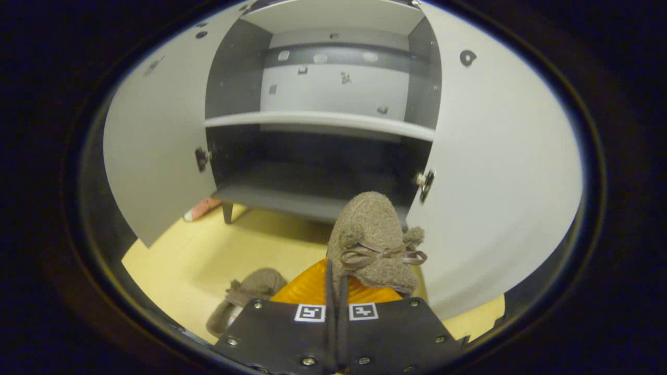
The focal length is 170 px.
Question: Looking at this photo, what's the depth of the shoe cabinet at [318, 120], in millimeters?
Answer: 237

Question: Need to know if the point at [297, 209] is further from the camera than the point at [282, 221]. Yes or no?
Answer: No

Question: Please tell me whether the point at [231, 153] or the point at [206, 194] is farther from the camera.
Answer: point at [231, 153]

Question: How far off is the shoe cabinet at [318, 120] from the floor at [208, 260], in millimeters?
Answer: 404

Question: Distance of the floor at [208, 260] from the lens, in millimeters?
Answer: 271

Question: Hey, which is nearer the camera, the point at [296, 186] or the point at [467, 253]?
Answer: point at [467, 253]

